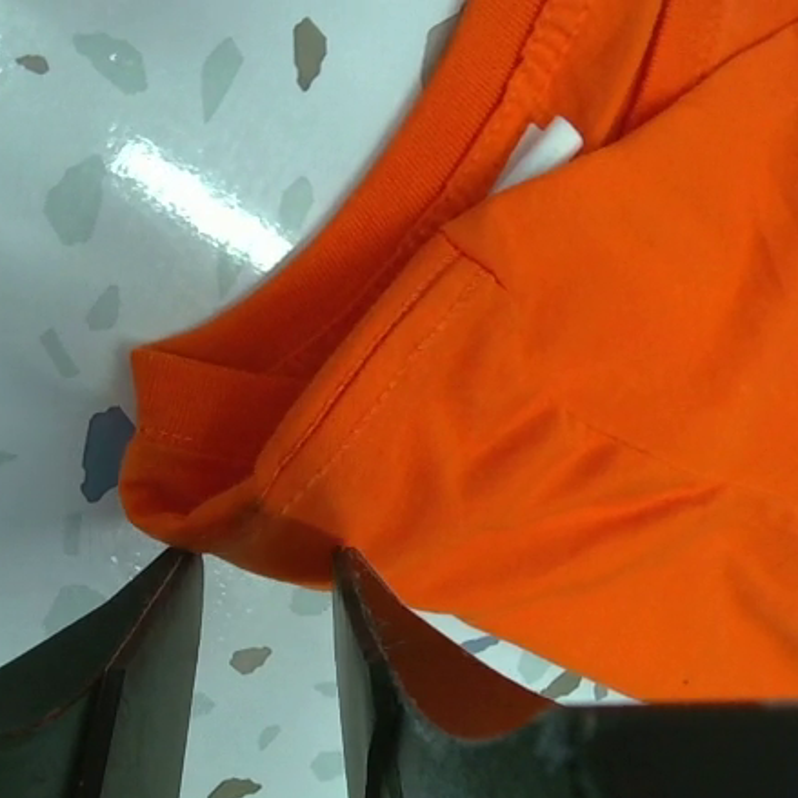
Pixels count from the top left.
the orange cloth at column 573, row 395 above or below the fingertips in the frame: above
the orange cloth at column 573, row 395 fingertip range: 0.096 metres
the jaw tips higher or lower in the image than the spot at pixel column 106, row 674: higher
